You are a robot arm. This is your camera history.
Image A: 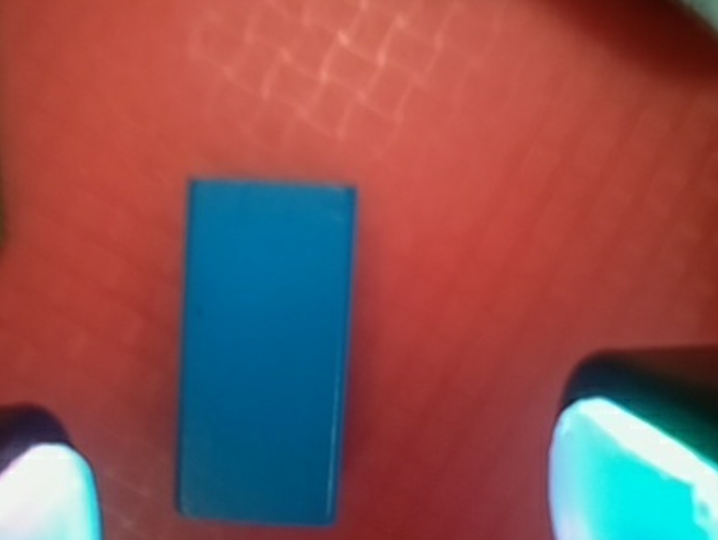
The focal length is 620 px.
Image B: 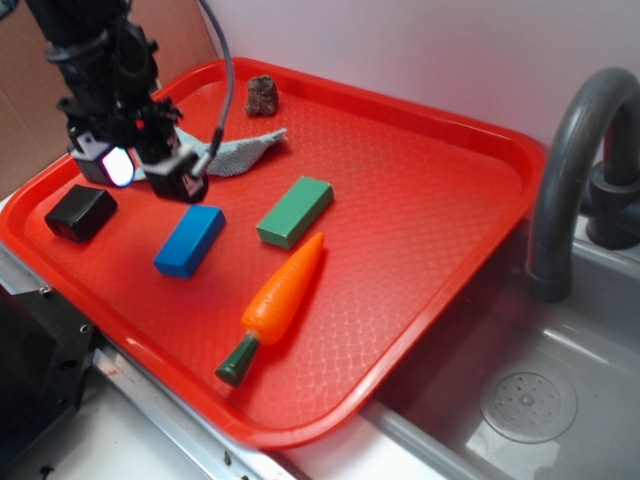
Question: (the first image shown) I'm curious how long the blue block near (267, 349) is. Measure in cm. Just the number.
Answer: 6.1

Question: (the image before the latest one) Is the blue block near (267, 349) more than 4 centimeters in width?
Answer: No.

